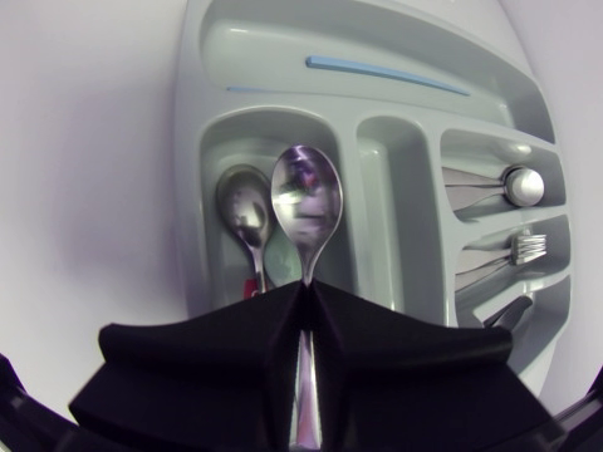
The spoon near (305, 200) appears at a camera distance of 0.105 m.
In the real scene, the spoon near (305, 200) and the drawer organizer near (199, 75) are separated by 0.069 m, point to point.
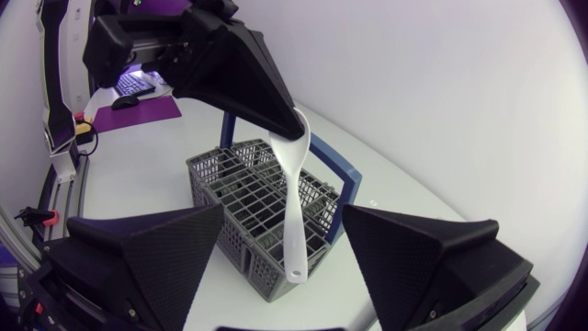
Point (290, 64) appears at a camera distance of 0.993 m.
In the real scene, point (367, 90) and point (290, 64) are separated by 0.454 m, point to point.
